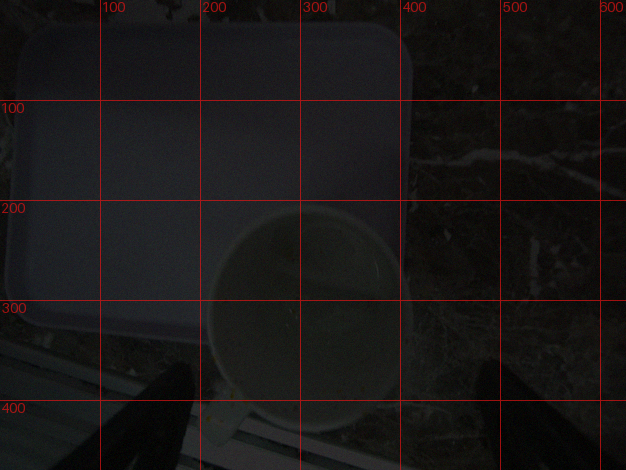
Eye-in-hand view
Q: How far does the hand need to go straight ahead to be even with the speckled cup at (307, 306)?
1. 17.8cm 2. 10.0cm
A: 2
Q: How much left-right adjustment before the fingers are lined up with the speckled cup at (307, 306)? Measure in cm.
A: 1.6cm left
